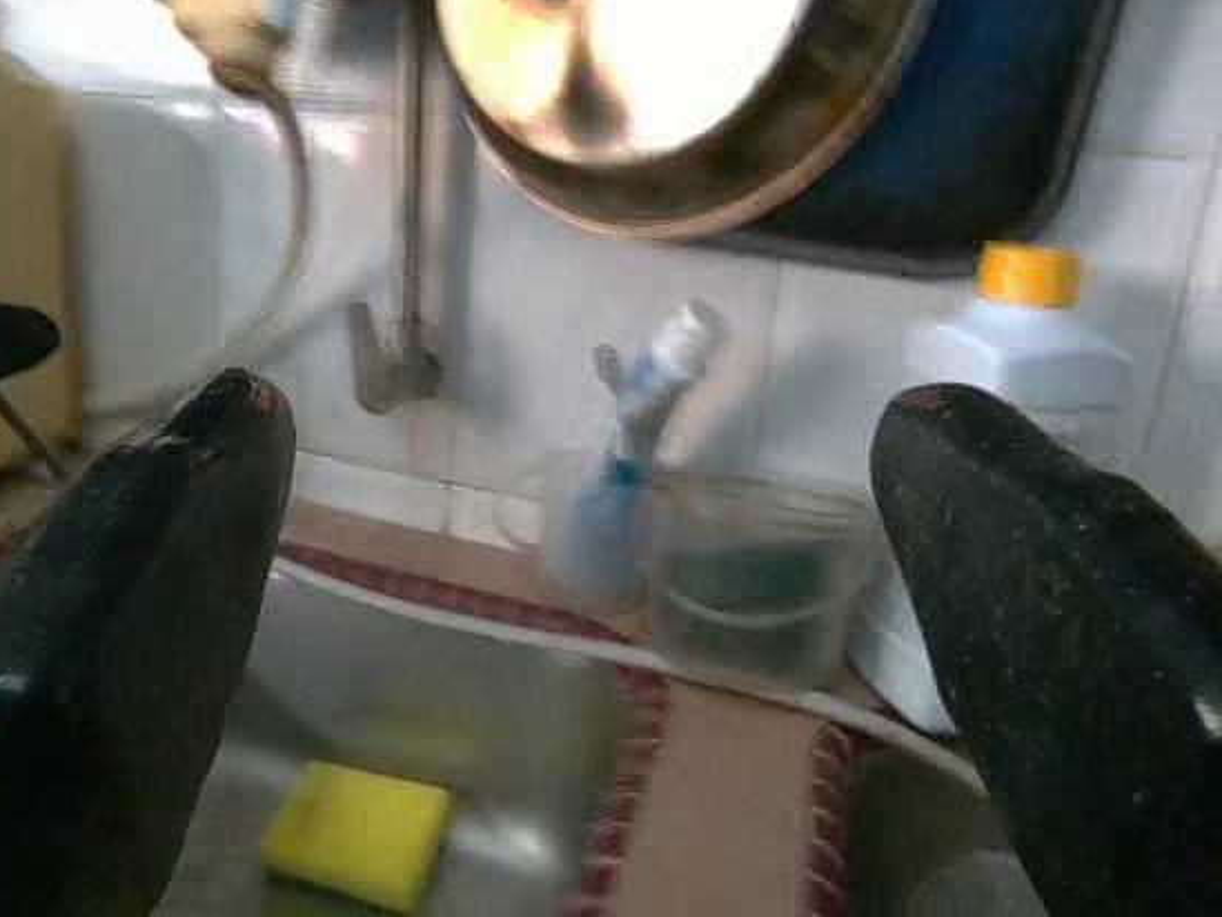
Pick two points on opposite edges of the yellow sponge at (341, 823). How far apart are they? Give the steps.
Physical size ≈ 9.7 cm
Opposite edges: (284, 804), (436, 856)
Apparent size = √((436 − 284)² + (856 − 804)²) = 161 px
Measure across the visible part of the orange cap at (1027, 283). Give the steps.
Physical size ≈ 2.7 cm
Opposite edges: (1025, 304), (1032, 245)
Apparent size = √((1032 − 1025)² + (304 − 245)²) = 59 px
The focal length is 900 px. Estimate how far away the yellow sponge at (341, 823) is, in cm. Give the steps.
Distance = focal length × physical size ÷ apparent size = 900 × 9.7 ÷ 161 = 54.2 cm
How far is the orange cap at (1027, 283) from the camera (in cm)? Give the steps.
Distance = focal length × physical size ÷ apparent size = 900 × 2.7 ÷ 59 = 41.2 cm
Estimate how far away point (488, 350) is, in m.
0.585
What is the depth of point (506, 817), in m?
0.522
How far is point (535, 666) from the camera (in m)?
0.501
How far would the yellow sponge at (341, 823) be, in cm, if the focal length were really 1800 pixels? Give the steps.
Distance = focal length × physical size ÷ apparent size = 1800 × 9.7 ÷ 161 = 108.4 cm
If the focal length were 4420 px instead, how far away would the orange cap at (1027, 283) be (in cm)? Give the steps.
Distance = focal length × physical size ÷ apparent size = 4420 × 2.7 ÷ 59 = 202.3 cm
